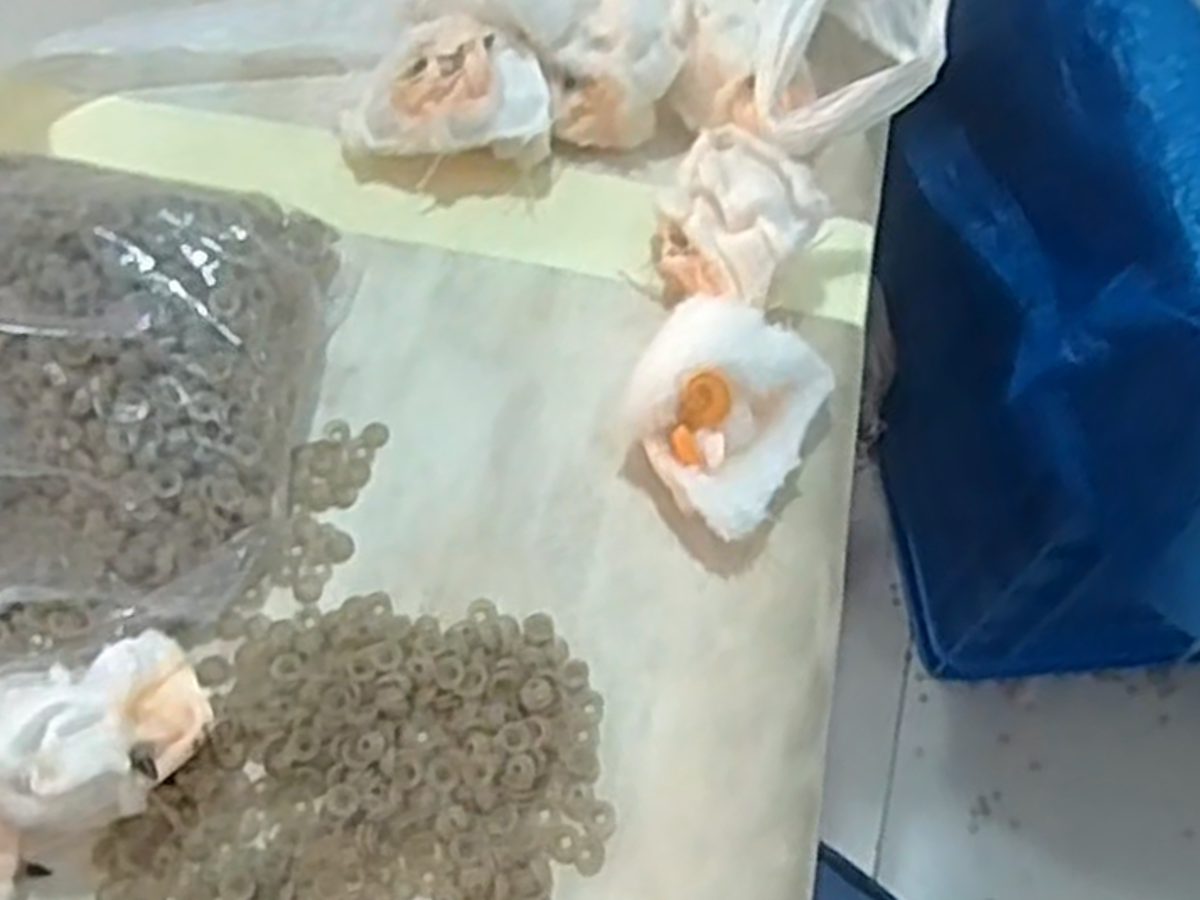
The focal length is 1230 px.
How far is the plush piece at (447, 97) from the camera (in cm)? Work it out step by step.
Edge pixels: (343, 114), (552, 114)
Physical size ≈ 7.3 cm
Size in pixels = 552 - 343 = 209 px
Depth = focal length · physical size / size in pixels = 1230 · 7.3 / 209 = 43.0 cm
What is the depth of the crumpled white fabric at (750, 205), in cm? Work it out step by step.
Edge pixels: (763, 141), (676, 300)
Physical size ≈ 5.9 cm
Size in pixels = √((763 - 676)² + (300 - 141)²) = 181 px
Depth = focal length · physical size / size in pixels = 1230 · 5.9 / 181 = 40.1 cm
